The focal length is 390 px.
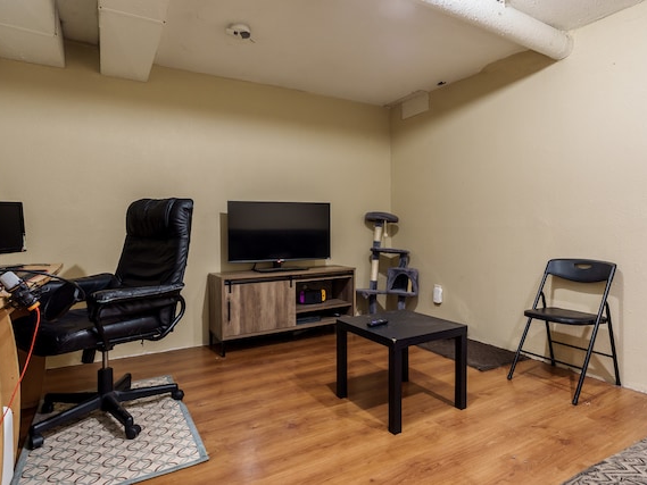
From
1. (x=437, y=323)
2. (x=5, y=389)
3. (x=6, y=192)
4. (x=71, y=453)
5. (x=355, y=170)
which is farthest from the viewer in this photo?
(x=355, y=170)

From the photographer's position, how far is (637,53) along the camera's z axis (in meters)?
2.28

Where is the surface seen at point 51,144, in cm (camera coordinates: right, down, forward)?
(-194, -70, 283)

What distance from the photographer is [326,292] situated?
382 cm

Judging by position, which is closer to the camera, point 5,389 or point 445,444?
point 5,389

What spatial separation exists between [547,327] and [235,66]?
310 centimetres

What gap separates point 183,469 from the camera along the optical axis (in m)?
1.64

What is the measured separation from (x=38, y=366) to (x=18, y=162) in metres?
1.42

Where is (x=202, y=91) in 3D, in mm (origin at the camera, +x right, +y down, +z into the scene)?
(-1017, -1279, 3326)

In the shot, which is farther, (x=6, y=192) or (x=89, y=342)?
(x=6, y=192)

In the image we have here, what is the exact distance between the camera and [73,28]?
8.78 feet

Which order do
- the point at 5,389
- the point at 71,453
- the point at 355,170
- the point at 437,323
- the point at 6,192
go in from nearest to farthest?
the point at 5,389 < the point at 71,453 < the point at 437,323 < the point at 6,192 < the point at 355,170

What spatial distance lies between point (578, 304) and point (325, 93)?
2835 millimetres

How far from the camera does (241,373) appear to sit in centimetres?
272

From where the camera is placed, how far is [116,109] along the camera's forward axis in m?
3.03

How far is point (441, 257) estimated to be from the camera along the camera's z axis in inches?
144

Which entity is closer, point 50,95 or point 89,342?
point 89,342

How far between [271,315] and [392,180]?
2040 mm

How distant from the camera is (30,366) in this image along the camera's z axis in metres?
2.24

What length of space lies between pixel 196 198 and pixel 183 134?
20.8 inches

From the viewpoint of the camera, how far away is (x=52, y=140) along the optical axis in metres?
2.84

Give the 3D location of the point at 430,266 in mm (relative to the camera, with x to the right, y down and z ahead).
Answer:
(1047, 234, 3785)

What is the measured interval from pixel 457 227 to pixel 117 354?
3.00 meters
